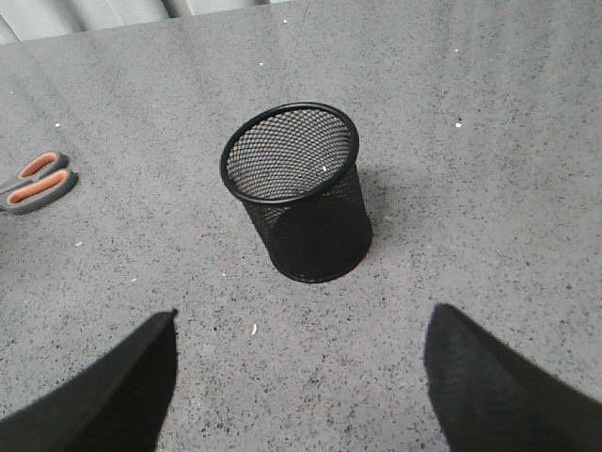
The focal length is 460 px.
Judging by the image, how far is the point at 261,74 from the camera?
52.3 centimetres

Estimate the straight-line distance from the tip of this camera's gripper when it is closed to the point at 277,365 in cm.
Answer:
19.4

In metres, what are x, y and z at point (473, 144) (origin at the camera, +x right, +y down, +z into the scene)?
(0.140, -0.059, 0.383)

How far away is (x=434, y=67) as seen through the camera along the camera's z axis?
45.9 cm

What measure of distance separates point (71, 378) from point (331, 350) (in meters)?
0.19

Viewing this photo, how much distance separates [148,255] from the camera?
1.269 feet

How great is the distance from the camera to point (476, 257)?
12.44 inches

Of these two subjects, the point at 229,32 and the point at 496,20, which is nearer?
the point at 496,20

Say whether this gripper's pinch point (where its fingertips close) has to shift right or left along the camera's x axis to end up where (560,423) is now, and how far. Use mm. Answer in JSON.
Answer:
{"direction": "right", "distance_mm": 35}

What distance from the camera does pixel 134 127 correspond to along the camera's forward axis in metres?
0.52

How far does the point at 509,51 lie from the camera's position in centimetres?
44.6

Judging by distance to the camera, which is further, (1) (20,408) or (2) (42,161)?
(2) (42,161)

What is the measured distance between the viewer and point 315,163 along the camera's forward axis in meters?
0.34

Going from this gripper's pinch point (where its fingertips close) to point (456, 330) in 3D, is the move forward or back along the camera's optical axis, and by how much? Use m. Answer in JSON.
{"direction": "back", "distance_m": 0.021}

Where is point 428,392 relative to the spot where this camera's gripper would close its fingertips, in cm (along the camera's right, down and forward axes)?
(7.2, 7.2, 15.6)

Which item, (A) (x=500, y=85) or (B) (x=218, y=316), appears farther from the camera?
(A) (x=500, y=85)

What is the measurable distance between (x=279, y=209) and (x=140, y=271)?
167 millimetres

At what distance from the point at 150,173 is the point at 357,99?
219mm

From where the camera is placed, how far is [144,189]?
0.44 meters

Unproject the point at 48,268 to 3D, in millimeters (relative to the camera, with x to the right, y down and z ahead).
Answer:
(-223, 46, 404)

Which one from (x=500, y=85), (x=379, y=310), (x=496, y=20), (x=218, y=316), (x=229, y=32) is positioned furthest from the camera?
(x=229, y=32)

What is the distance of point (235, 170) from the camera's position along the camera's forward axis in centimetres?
30.9

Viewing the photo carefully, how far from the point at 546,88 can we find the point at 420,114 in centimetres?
10.6

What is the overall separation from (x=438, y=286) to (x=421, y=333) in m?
0.04

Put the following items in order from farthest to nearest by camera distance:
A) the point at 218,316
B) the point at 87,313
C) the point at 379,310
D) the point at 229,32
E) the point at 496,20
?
the point at 229,32, the point at 496,20, the point at 87,313, the point at 218,316, the point at 379,310

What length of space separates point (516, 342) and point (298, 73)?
0.35 metres

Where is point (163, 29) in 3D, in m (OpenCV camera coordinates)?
(-0.200, -0.263, 0.656)
